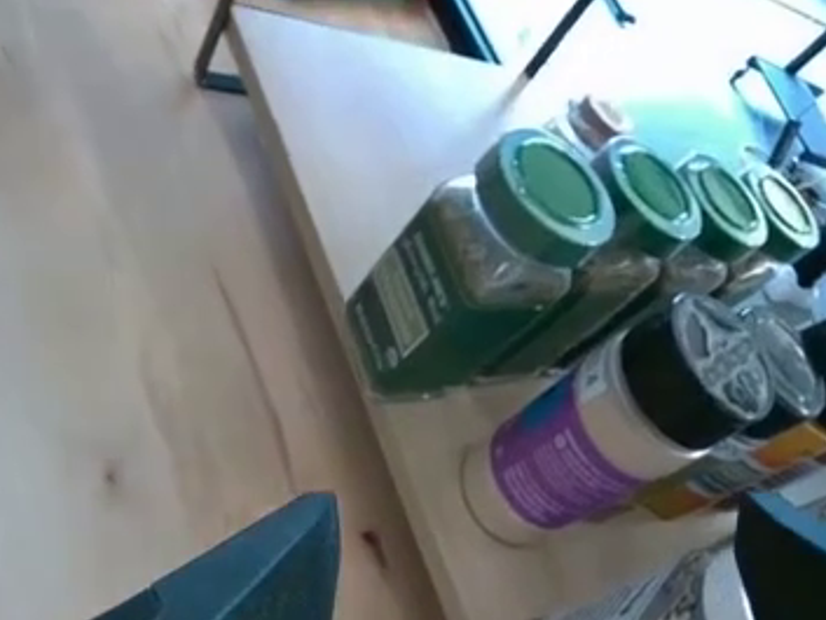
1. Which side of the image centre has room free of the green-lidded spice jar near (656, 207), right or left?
Left.
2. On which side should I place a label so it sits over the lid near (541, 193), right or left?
Right.
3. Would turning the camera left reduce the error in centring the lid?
No.
